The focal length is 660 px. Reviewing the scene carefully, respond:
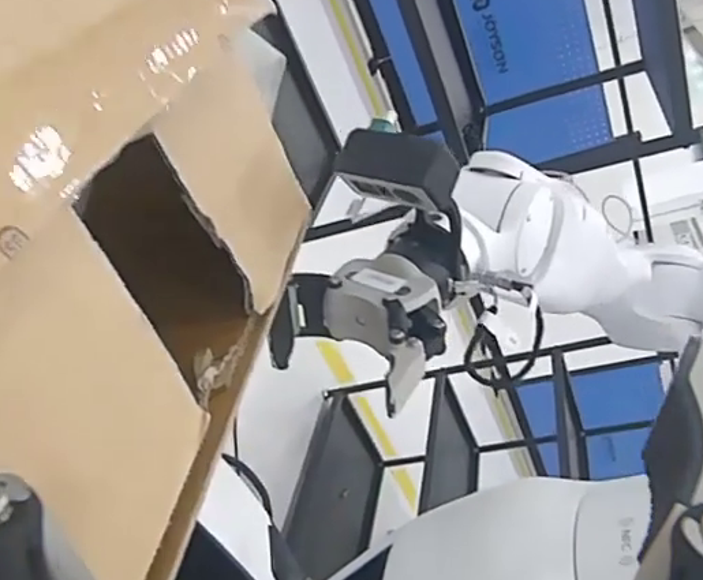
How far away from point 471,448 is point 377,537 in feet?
1.486

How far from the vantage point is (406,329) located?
16.05 inches

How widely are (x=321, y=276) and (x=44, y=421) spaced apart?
0.866 feet

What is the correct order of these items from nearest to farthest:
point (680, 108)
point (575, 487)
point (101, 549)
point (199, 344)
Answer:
point (101, 549) → point (199, 344) → point (575, 487) → point (680, 108)

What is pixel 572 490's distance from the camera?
54.9 centimetres

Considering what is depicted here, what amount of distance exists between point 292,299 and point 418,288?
0.274 ft

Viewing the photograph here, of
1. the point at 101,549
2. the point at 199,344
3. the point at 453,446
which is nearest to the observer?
the point at 101,549

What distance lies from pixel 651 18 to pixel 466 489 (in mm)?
1254

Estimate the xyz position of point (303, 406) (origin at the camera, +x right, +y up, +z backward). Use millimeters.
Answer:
(-147, -358, -2010)

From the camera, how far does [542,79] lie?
10.121ft

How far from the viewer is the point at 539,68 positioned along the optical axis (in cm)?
305.7

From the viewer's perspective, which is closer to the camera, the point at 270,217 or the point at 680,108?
the point at 270,217

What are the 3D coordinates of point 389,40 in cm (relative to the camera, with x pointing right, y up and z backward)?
(18.6, 120.8, -320.4)

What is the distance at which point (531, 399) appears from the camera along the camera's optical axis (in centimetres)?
353.2

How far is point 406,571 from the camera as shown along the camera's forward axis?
58.3 centimetres

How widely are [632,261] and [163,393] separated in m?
0.456

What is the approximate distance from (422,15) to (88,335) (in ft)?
2.932

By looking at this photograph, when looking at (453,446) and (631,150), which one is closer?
(631,150)

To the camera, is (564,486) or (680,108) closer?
(564,486)

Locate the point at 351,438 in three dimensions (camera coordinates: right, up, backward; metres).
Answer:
(0.000, -0.476, -2.078)

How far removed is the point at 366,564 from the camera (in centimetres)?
73.3

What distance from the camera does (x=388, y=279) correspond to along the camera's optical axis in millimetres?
440

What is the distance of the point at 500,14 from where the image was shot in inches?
115.71
